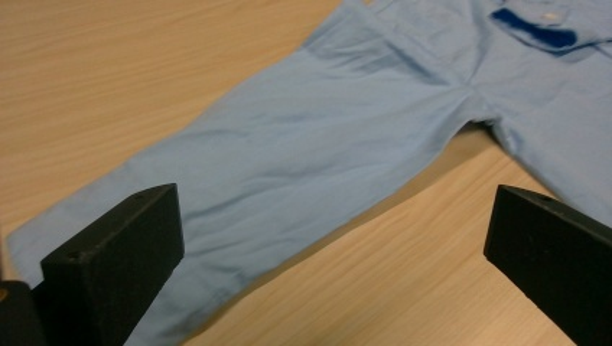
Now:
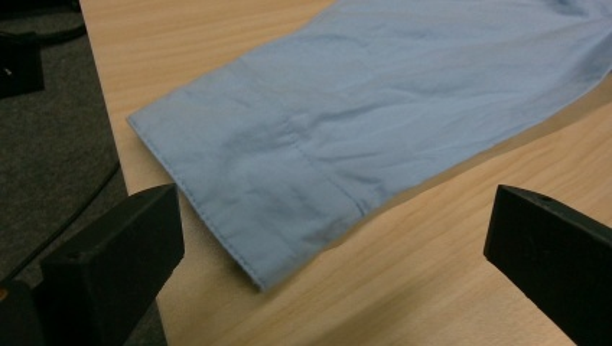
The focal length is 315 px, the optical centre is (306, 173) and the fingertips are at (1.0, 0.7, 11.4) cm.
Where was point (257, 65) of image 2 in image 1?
[141, 168]
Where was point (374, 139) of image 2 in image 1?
[240, 227]
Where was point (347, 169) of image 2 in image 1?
[210, 261]
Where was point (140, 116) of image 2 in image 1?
[17, 235]
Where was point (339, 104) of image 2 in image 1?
[209, 199]
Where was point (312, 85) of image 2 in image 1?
[188, 183]
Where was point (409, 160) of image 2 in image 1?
[271, 244]
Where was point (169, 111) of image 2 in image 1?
[45, 228]
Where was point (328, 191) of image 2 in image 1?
[189, 285]
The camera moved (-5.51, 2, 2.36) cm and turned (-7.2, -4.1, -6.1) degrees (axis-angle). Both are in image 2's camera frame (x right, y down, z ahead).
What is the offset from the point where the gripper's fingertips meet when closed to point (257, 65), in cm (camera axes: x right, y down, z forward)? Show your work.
In image 1: (141, 168)
Lens distortion: small
Corrected for the turn = (141, 168) rotated by (7.2, 4.1, 6.1) degrees = (170, 113)
Parallax in x = 170 - 257 = -87 px
Pixels from centre = 170 - 306 = -136 px
Depth = (focal length * move right - pixels from centre * move ahead) / parallax = (315 * (-5.51) - (-136) * 2.36) / (-87) = (-1735.65 - (-320.96)) / (-87) = -1414.69 / (-87) = 16.3 cm
Right of the camera = (x - centre x) * depth / focal length = (257 - 306) * 16.3 / 315 = -2.5 cm
Down from the camera = (y - centre y) * depth / focal length = (65 - 173) * 16.3 / 315 = -5.6 cm
From the fingertips = (right, down, depth) - fingertips = (-2.5, -5.6, 16.3) - (1.0, 0.7, 11.4) = (-3.5, -6.3, 4.9) cm
Between the fingers? no
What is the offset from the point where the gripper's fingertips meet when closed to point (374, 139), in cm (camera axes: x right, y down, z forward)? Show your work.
In image 1: (240, 227)
Lens distortion: small
Corrected for the turn = (240, 227) rotated by (7.2, 4.1, 6.1) degrees = (261, 181)
Parallax in x = 261 - 374 = -113 px
Pixels from centre = 261 - 306 = -45 px
Depth = (focal length * move right - pixels from centre * move ahead) / parallax = (315 * (-5.51) - (-45) * 2.36) / (-113) = (-1735.65 - (-106.2)) / (-113) = -1629.45 / (-113) = 14.4 cm
Right of the camera = (x - centre x) * depth / focal length = (374 - 306) * 14.4 / 315 = 3.1 cm
Down from the camera = (y - centre y) * depth / focal length = (139 - 173) * 14.4 / 315 = -1.6 cm
From the fingertips = (right, down, depth) - fingertips = (3.1, -1.6, 14.4) - (1.0, 0.7, 11.4) = (2.1, -2.3, 3.0) cm
Between the fingers? no
